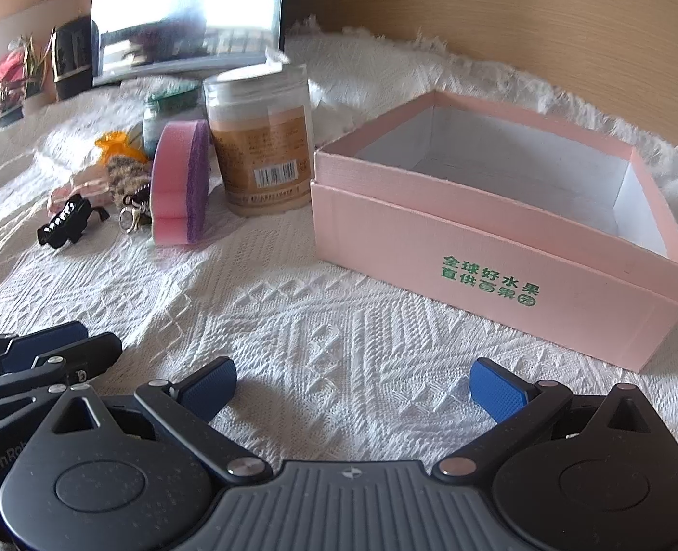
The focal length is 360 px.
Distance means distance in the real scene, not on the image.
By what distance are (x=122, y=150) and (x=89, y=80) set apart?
67.5 centimetres

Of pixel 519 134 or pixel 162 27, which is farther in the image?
pixel 162 27

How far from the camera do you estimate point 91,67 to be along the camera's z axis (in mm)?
660

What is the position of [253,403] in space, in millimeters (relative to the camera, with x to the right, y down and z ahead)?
(-36, 53, 139)

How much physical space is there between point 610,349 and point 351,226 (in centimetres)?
14.7

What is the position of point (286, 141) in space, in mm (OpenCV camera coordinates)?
(-35, -87, 221)

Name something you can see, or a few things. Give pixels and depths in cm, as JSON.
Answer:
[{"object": "pink box", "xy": [492, 250], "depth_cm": 14.4}]

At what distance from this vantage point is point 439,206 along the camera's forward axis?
0.487 ft

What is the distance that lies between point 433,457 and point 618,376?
108 millimetres

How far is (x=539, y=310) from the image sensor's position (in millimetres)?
148

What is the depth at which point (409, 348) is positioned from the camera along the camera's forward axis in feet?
0.52

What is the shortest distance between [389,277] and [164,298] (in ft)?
0.41

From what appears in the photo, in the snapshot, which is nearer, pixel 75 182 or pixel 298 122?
pixel 298 122

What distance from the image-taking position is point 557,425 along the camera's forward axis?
0.247 ft

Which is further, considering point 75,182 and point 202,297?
point 75,182

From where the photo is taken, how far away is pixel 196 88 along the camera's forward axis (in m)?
0.30

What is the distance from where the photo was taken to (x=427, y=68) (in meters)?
0.32

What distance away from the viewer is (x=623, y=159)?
0.22 meters
